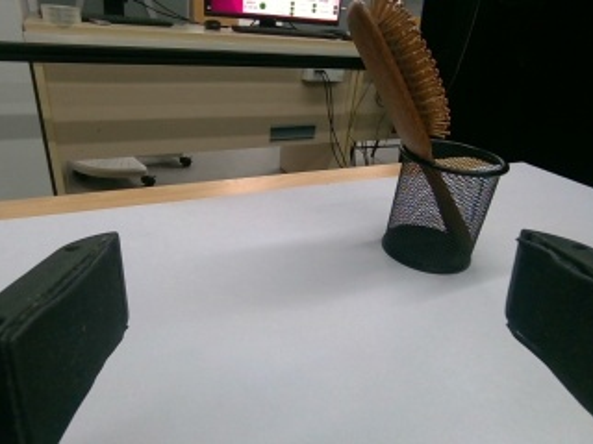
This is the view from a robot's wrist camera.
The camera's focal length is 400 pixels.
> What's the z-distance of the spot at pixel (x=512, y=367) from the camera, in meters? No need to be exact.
0.27 m.
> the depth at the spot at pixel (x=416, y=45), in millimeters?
292 mm.
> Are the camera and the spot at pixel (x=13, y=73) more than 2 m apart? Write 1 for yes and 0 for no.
0
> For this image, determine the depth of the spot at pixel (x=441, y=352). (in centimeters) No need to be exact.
27 cm.
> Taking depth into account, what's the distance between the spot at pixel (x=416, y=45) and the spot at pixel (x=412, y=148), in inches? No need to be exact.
3 in.
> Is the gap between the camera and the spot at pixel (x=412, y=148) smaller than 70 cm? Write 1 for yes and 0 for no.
1
